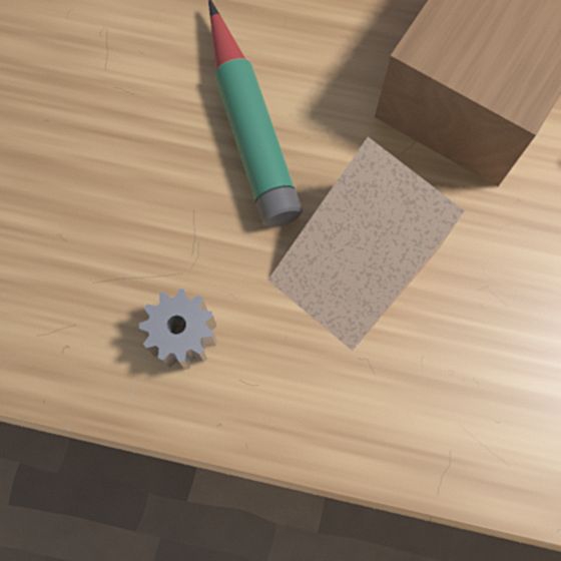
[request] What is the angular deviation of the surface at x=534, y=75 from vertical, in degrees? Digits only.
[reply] 90
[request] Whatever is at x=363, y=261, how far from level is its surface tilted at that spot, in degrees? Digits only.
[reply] 37
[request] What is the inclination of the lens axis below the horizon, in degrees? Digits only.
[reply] 74
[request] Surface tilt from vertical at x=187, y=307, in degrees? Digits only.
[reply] 90
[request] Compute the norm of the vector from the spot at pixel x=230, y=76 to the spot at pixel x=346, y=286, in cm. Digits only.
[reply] 9.5
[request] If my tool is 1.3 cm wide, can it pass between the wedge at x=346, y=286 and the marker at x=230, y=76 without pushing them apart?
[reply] Nope
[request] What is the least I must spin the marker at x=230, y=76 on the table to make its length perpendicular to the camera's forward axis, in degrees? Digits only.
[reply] 73
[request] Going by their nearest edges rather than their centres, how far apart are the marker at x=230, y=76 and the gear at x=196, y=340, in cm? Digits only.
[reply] 3.8
